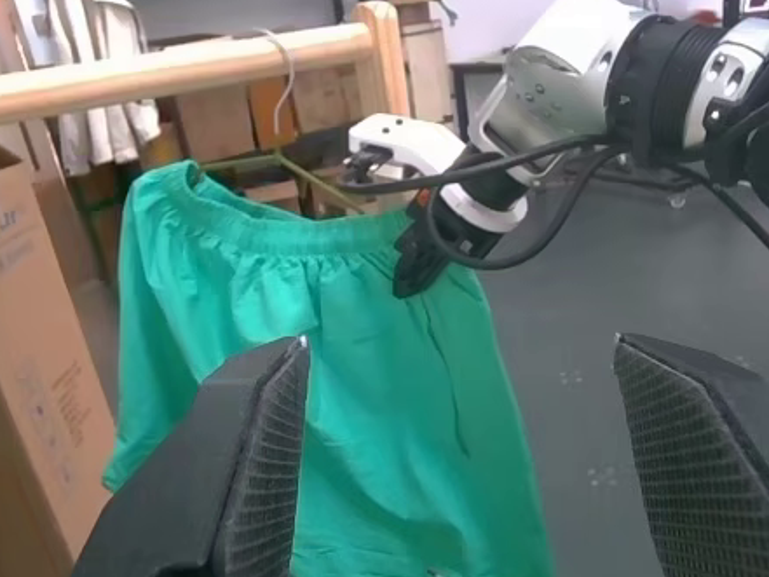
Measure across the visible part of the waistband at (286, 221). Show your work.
True size: about 17.2 cm
Opposite edges: (165, 193), (390, 246)
Size in the image = sqrt((390 - 165)^2 + (246 - 193)^2) = 231 px
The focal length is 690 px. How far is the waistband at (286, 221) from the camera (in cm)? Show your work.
Depth = focal length * true size / size in the image = 690 * 17.2 / 231 = 51.4 cm
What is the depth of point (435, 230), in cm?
41.8
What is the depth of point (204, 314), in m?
0.508
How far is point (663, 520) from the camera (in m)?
0.090
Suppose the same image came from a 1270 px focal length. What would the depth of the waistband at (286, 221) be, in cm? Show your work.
Depth = focal length * true size / size in the image = 1270 * 17.2 / 231 = 94.6 cm
